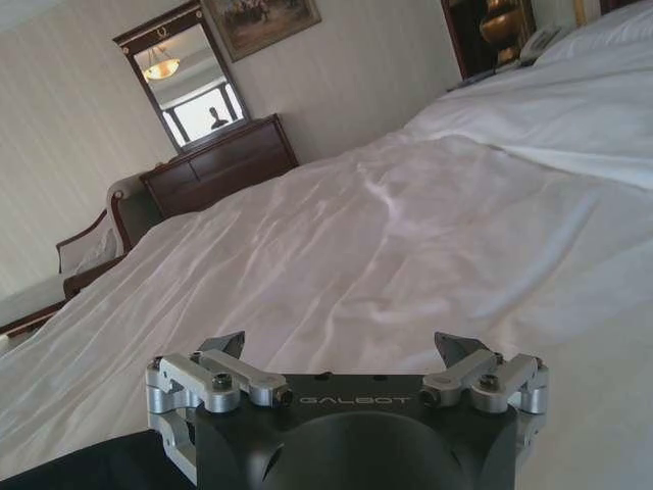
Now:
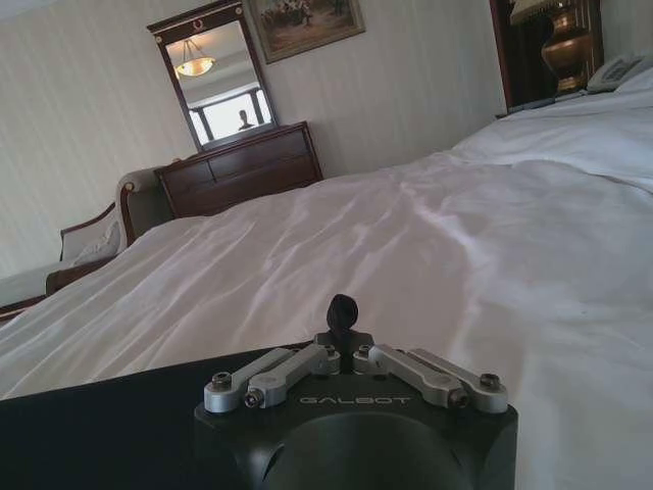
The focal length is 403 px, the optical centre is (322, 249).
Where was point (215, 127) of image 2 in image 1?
[188, 125]
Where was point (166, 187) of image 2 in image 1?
[153, 191]
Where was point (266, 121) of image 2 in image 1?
[239, 117]
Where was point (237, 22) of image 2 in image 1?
[199, 26]
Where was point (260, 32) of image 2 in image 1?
[222, 32]
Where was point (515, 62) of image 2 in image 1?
[465, 35]
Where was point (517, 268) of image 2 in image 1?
[414, 214]
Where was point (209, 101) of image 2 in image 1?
[179, 101]
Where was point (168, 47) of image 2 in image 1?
[136, 56]
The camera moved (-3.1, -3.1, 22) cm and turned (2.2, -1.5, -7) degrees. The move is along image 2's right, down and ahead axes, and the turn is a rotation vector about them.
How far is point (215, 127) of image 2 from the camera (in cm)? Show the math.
In image 1: (188, 125)
Lens distortion: small
Corrected for the turn = (188, 125) rotated by (-2.2, 1.5, 7) degrees = (216, 128)
Disparity in x = 216 - 215 = 1 px, too small to triangulate
Estimated depth ≈ 322.7 cm
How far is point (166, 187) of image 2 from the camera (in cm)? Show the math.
In image 1: (153, 191)
Lens distortion: small
Corrected for the turn = (153, 191) rotated by (-2.2, 1.5, 7) degrees = (173, 188)
Disparity in x = 173 - 166 = 7 px, too small to triangulate
Estimated depth ≈ 291.8 cm
